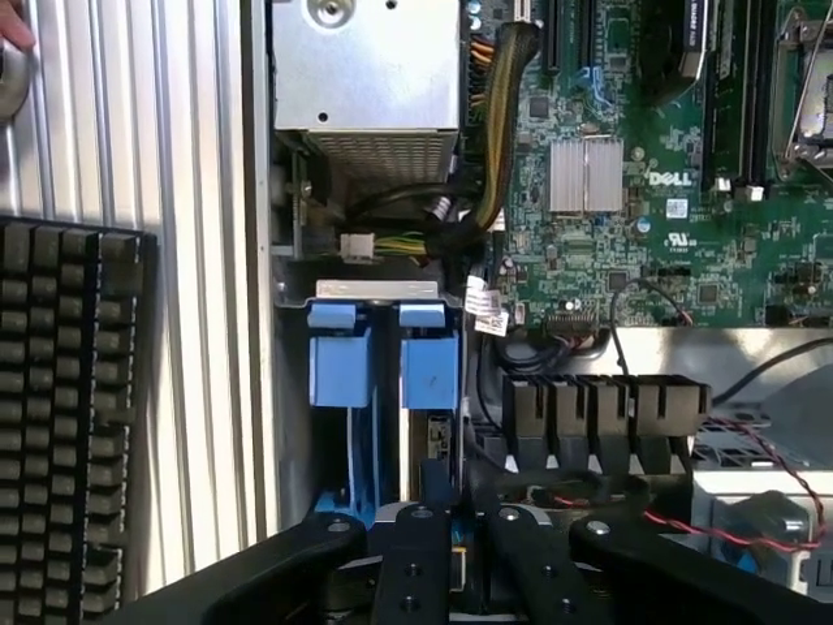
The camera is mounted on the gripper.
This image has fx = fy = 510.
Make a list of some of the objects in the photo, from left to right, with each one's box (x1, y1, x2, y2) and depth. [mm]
1. silver heat sink: [272, 0, 461, 191]; 172 mm
2. black cable bundle: [426, 22, 540, 258]; 234 mm
3. green motherboard: [497, 0, 833, 328]; 322 mm
4. silver heat sink: [549, 138, 623, 215]; 309 mm
5. black graphics card: [639, 0, 711, 105]; 252 mm

